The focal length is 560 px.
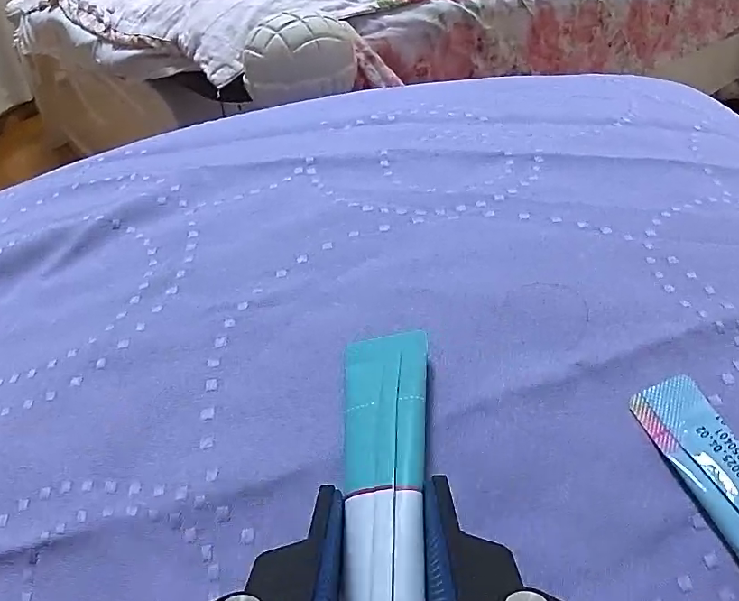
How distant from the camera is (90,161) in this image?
26.3cm

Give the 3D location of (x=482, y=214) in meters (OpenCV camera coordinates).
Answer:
(0.040, -0.032, 0.196)

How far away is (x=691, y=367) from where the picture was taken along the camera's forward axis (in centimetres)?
13.9

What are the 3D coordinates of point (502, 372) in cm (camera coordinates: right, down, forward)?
(3.6, 1.9, 14.6)

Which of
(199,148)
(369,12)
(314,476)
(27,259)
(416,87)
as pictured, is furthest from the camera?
(369,12)

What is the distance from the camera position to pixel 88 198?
0.233m

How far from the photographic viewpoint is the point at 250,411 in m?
0.144

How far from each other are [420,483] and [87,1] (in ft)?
3.362

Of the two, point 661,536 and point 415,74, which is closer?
point 661,536

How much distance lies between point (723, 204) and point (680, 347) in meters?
0.092

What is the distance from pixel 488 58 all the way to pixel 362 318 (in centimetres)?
52.1

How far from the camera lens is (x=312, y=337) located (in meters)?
0.161

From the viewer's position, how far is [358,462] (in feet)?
0.397

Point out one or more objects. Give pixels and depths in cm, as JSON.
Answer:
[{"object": "purple cloth", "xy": [194, 265], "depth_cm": 19.1}]

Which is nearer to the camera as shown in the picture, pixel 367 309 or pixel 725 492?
pixel 725 492

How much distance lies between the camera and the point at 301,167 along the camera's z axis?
0.229 meters

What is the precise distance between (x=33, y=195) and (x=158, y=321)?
0.474 ft

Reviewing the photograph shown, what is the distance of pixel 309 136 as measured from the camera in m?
0.248
